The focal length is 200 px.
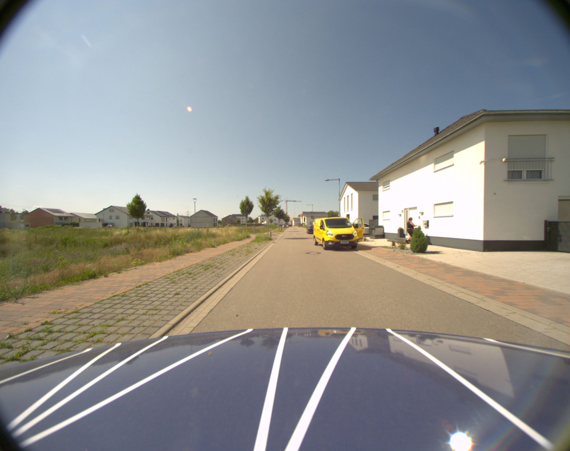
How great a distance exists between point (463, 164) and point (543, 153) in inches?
108

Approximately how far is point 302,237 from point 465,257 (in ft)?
55.5

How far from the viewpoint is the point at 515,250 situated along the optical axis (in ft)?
28.5

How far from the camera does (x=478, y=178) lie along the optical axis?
893 cm

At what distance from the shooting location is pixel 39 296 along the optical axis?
175 inches

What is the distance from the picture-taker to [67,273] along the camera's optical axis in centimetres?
589

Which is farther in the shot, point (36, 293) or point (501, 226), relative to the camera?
point (501, 226)

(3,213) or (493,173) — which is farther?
(3,213)

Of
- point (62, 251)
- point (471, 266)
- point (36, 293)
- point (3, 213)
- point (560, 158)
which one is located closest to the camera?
point (36, 293)

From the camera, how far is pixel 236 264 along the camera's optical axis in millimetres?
8625

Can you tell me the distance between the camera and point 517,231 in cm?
870

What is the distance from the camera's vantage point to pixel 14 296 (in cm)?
440

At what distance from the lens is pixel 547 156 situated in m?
8.62

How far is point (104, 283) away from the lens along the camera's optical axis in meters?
5.54

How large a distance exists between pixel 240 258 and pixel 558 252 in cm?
1356

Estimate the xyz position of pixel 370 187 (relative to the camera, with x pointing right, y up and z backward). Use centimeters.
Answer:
(1093, 522, -2592)

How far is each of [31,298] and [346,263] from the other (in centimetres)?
890

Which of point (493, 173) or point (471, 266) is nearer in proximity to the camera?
point (471, 266)

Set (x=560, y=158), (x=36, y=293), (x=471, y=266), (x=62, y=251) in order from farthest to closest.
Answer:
(x=62, y=251) → (x=560, y=158) → (x=471, y=266) → (x=36, y=293)

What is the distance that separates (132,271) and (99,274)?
127 cm

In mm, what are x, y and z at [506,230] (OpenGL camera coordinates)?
(9596, -95, -8703)

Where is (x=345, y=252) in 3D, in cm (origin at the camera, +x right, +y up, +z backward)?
(337, -142, -1142)

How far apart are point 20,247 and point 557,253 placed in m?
32.7
